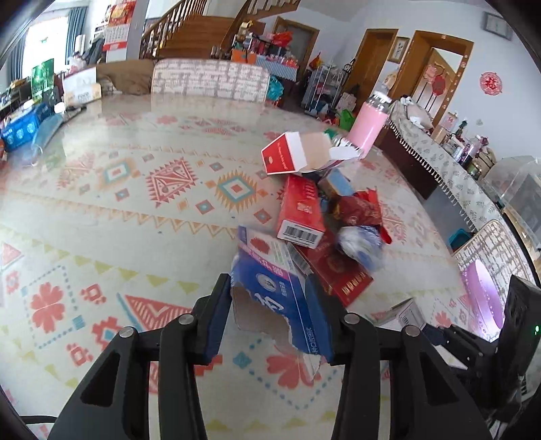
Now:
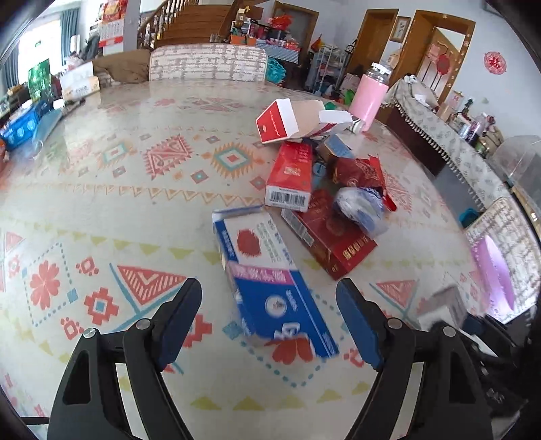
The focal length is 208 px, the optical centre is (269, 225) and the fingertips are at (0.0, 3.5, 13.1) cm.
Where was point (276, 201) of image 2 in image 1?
[289, 236]
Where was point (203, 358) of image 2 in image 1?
[213, 388]
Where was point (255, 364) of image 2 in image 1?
[262, 390]
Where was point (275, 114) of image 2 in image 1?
[283, 147]
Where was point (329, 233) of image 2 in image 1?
[330, 269]
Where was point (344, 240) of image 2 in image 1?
[343, 277]
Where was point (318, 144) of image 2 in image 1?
[320, 177]
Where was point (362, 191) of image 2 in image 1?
[363, 230]
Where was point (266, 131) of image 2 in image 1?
[272, 163]
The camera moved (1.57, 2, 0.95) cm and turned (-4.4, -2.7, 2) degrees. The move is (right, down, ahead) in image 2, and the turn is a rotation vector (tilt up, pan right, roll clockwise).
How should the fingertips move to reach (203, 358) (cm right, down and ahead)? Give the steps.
Same point in image 1: (213, 388)
Lens distortion: noticeable, but triangulation still works here
With the camera's turn undone = (213, 388) rotated by (4.4, 2.7, -2) degrees = (231, 364)
Disparity in x = 231 - 203 = 28 px
Pixels from centre = 231 - 269 = -38 px
Depth = (focal length · move right - pixels from centre · move ahead) / disparity = (208 · 1.57 - (-38) · 0.95) / 28 = (326.56 - (-36.1)) / 28 = 362.66 / 28 = 13.0 cm
Right of the camera ≈ -5.1 cm
Down from the camera ≈ 10.3 cm
From the fingertips = (right, down, depth) - fingertips = (-5.1, 10.3, 13.0) - (0.0, 3.5, 13.1) = (-5.1, 6.8, -0.1) cm
Would the fingertips close on that exact spot? no
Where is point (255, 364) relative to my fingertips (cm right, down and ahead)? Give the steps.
Same point in image 1: (262, 390)
Lens distortion: too large to triangulate
Depth ≈ 12.6 cm
Right of the camera ≈ -1.0 cm
Down from the camera ≈ 10.1 cm
From the fingertips = (right, down, depth) - fingertips = (-1.0, 10.1, 12.6) - (0.0, 3.5, 13.1) = (-1.0, 6.6, -0.5) cm
Would the fingertips close on that exact spot? no
